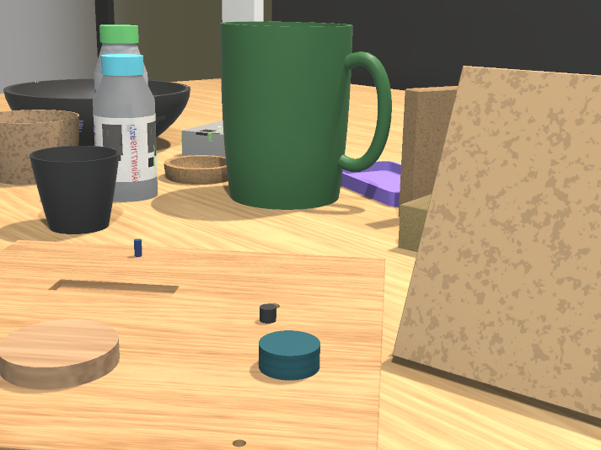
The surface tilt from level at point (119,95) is 65°.
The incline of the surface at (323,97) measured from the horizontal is 89°.
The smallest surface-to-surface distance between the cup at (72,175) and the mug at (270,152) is 8.8 cm.
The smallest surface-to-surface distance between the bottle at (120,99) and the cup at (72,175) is 3.8 cm.
